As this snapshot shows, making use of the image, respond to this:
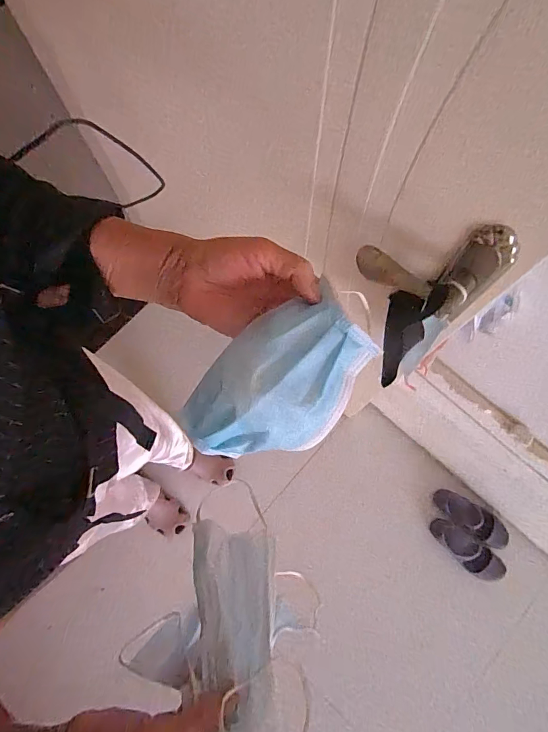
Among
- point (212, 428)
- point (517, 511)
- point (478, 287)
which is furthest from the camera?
point (517, 511)

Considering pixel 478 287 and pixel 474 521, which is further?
pixel 474 521

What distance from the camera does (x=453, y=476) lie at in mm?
1264

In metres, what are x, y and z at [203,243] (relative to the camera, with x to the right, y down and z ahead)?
(-0.054, -0.094, 0.319)

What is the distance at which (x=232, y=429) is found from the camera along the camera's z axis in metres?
0.30

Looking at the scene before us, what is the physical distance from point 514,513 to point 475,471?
0.16 metres

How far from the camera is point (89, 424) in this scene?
19.05 inches

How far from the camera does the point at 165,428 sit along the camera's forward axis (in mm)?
984

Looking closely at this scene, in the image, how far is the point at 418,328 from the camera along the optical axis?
493 millimetres

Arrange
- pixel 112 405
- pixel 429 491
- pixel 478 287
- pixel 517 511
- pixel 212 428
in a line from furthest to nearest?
pixel 429 491, pixel 517 511, pixel 112 405, pixel 478 287, pixel 212 428

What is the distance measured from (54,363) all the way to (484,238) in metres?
0.47

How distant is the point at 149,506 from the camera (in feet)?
3.94

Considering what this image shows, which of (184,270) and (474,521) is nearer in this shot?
(184,270)

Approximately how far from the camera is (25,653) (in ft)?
2.92

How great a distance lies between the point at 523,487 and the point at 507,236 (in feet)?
2.94

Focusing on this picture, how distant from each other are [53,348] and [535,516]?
1227mm

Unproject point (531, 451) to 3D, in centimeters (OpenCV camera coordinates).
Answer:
(55.5, 18.4, 86.5)

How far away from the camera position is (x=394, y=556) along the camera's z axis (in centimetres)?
127.8

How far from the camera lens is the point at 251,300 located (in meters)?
0.32

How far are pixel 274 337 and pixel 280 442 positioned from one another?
0.08m

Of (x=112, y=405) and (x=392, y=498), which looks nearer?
(x=112, y=405)

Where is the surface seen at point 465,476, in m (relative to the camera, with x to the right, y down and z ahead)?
(0.584, 0.337, 1.229)

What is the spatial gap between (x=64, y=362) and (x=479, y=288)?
0.46 meters
